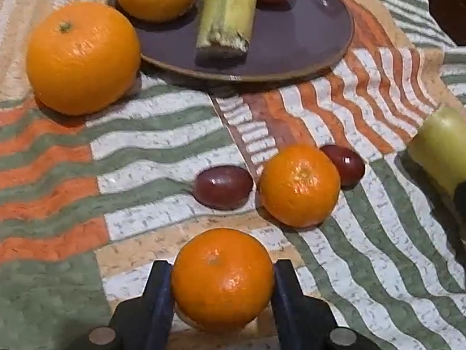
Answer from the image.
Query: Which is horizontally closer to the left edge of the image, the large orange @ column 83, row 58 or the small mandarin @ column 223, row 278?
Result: The large orange.
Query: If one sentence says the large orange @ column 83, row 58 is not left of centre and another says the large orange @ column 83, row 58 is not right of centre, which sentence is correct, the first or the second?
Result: The second.
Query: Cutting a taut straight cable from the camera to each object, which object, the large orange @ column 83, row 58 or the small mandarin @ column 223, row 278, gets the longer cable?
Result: The large orange.
